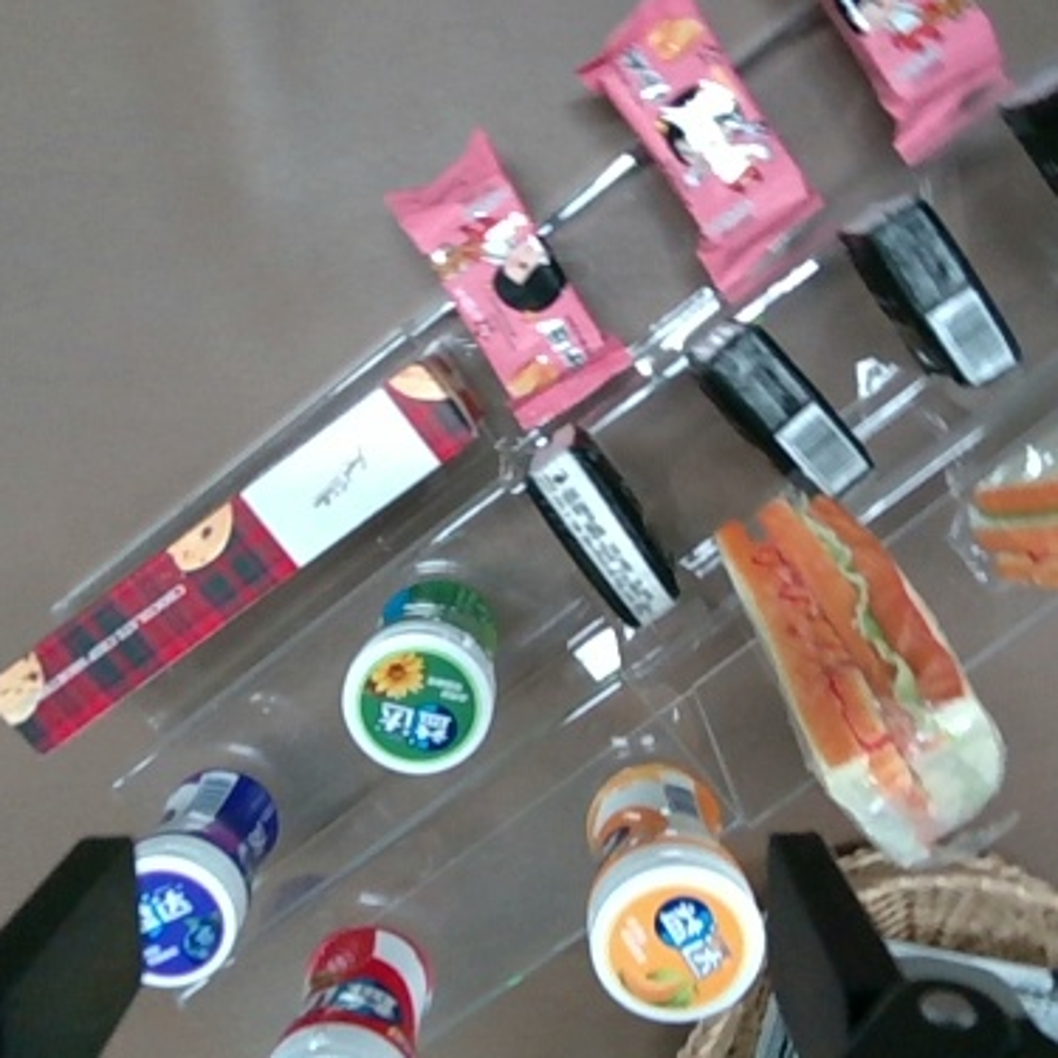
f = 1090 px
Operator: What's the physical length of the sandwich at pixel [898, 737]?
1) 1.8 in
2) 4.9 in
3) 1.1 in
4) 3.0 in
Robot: 2)
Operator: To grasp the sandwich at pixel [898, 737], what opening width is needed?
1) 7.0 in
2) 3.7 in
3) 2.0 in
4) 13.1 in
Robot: 3)
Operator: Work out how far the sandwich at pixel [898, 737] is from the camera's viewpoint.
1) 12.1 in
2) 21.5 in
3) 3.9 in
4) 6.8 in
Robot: 1)
